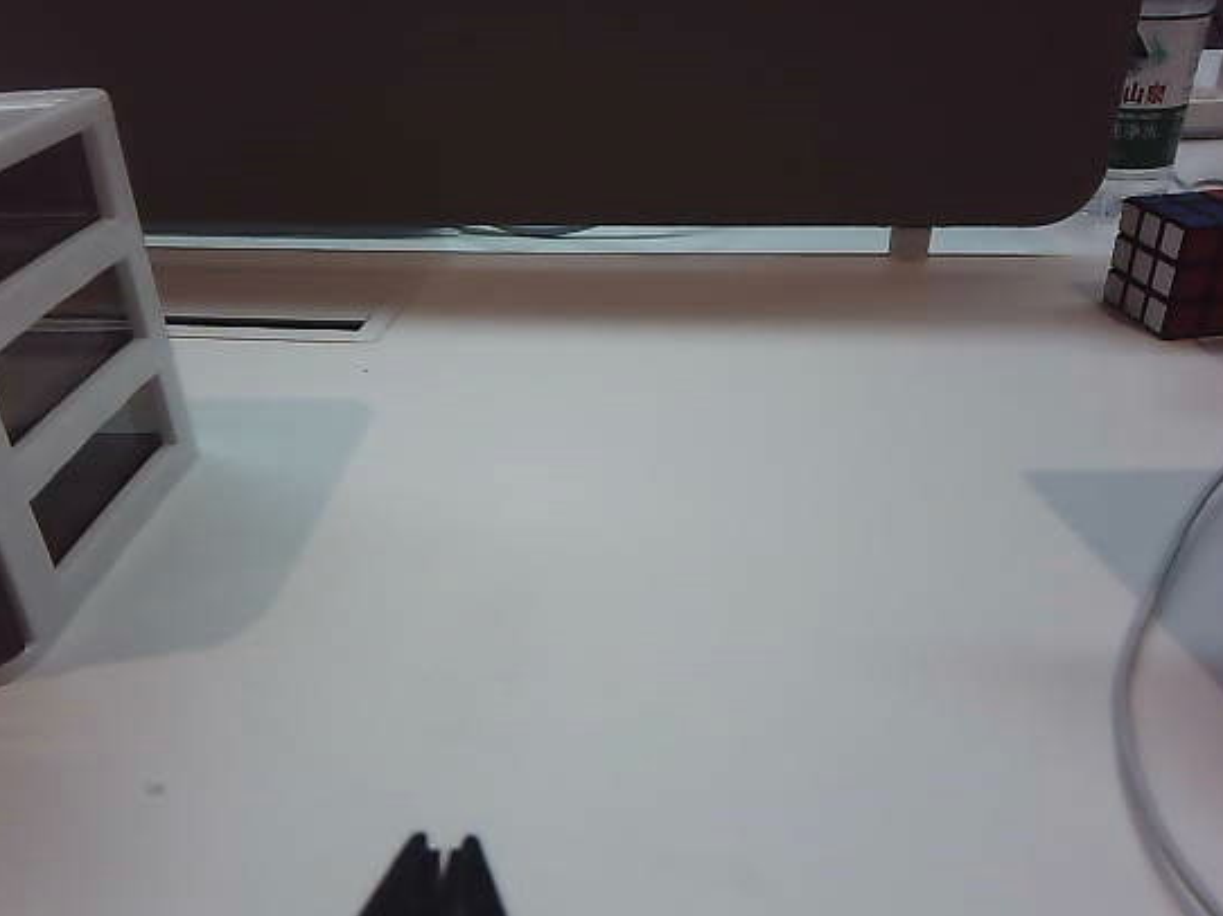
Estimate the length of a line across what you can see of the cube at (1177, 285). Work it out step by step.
Physical size ≈ 7.3 cm
Opposite edges: (1177, 195), (1177, 337)
Apparent size = 337 − 195 = 142 px
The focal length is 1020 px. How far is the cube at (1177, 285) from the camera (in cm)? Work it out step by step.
Distance = focal length × physical size ÷ apparent size = 1020 × 7.3 ÷ 142 = 52.4 cm
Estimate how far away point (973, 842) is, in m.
0.274
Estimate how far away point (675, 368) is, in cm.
53.1
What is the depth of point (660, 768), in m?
0.300
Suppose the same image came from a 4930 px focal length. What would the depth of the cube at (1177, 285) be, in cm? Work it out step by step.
Distance = focal length × physical size ÷ apparent size = 4930 × 7.3 ÷ 142 = 253.4 cm
